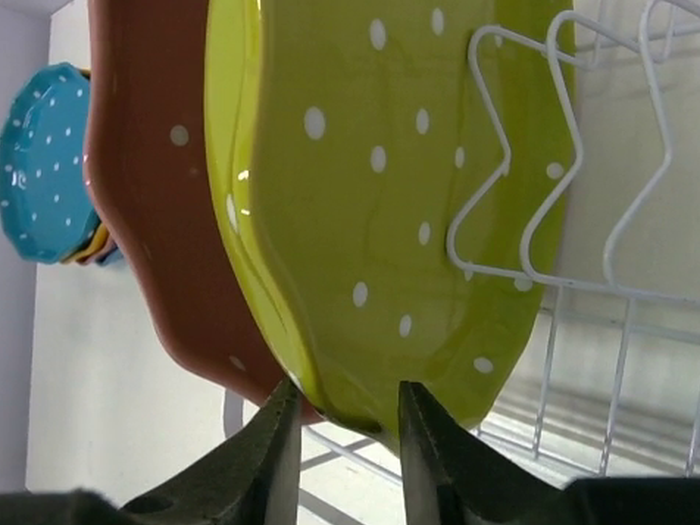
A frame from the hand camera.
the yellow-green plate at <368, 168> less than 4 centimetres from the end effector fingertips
no
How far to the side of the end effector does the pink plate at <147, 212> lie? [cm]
left: 5.4
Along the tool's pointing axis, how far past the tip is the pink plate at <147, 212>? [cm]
4.0
